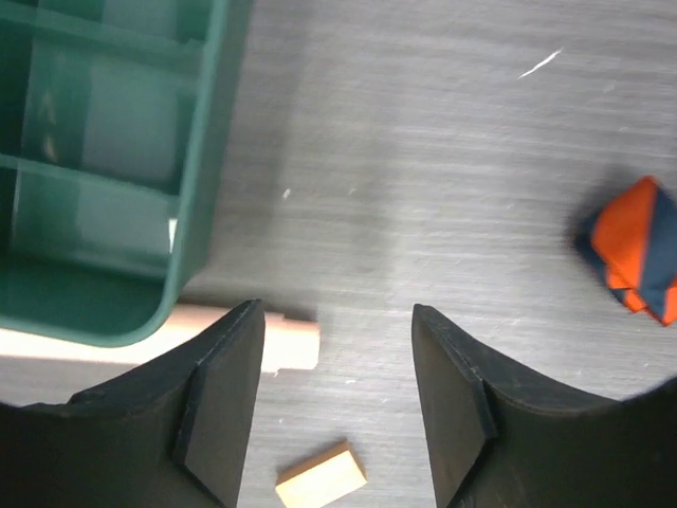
Prompt: How far is it, along the gripper's heading, from the fingertips to the orange-and-navy diagonally striped fabric necktie? Roughly is fine. Tell me briefly.
Response: About 58 mm along the axis.

Prompt: Do we move right or left to line up with the orange-and-navy diagonally striped fabric necktie? Tell me briefly.
Response: My answer: right.

Prompt: is the dark green plastic tray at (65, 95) more right than the gripper fingers
Answer yes or no.
Response: No

Prompt: how far ahead along the gripper direction is the dark green plastic tray
Roughly is fine. Tell me briefly.
Response: 146 mm.

Prompt: Fingertips to the wooden block at (316, 482), what's the distance? Roughly is fine. Tell me briefly.
Response: Something like 172 mm.

